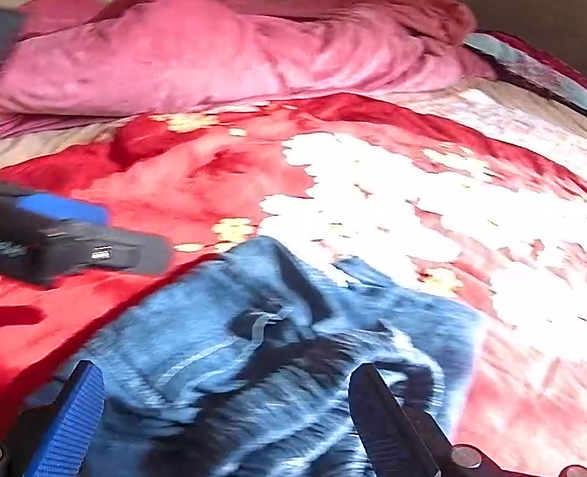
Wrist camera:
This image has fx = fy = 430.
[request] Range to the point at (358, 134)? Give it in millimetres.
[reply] 556
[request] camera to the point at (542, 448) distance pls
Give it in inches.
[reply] 8.1
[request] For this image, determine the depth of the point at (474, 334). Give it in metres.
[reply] 0.248
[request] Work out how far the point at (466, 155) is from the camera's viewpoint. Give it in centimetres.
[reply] 58.4
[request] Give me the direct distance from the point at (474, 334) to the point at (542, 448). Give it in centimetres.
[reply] 8.7
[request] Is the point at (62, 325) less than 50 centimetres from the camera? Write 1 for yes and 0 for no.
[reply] 1
